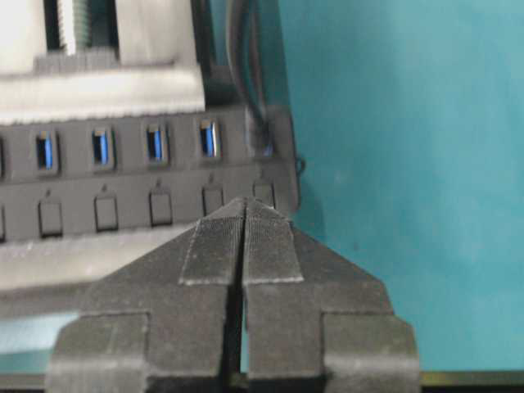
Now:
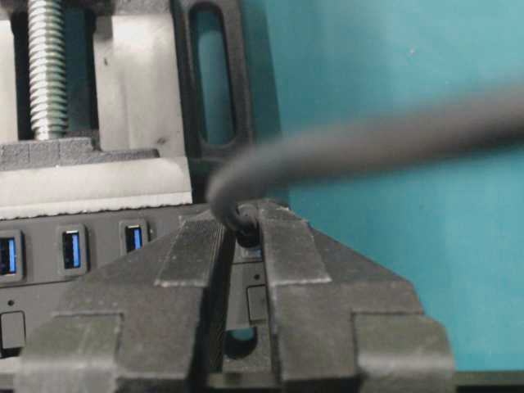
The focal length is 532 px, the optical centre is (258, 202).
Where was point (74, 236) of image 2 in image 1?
[101, 137]
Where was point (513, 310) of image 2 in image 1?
[493, 220]
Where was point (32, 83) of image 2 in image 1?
[59, 4]
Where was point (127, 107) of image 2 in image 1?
[144, 27]
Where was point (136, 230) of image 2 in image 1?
[156, 133]
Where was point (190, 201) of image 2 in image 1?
[203, 110]
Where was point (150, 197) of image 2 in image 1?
[167, 105]
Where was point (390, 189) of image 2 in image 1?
[384, 109]
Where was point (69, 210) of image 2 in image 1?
[96, 116]
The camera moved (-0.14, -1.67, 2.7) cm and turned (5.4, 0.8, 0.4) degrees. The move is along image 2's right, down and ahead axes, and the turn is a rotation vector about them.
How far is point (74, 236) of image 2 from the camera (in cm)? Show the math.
Same point in image 1: (101, 137)
Lens distortion: small
Without the rotation = (101, 137) rotated by (-5.4, -0.8, -0.4) degrees = (94, 188)
Shift in y = 188 - 236 = -48 px
Pixels from centre = 188 - 202 = -14 px
Depth = (focal length * move down - pixels from centre * move ahead) / shift = (532 * (-1.67) - (-14) * 2.7) / (-48) = (-888.44 - (-37.8)) / (-48) = -850.64 / (-48) = 17.7 cm
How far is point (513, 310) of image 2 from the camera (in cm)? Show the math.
Same point in image 1: (493, 220)
Lens distortion: small
Without the rotation = (493, 220) rotated by (-5.4, -0.8, -0.4) degrees = (486, 269)
Shift in y = 269 - 310 = -41 px
Pixels from centre = 269 - 202 = 67 px
Depth = (focal length * move down - pixels from centre * move ahead) / shift = (532 * (-1.67) - 67 * 2.7) / (-41) = (-888.44 - 180.9) / (-41) = -1069.34 / (-41) = 26.1 cm
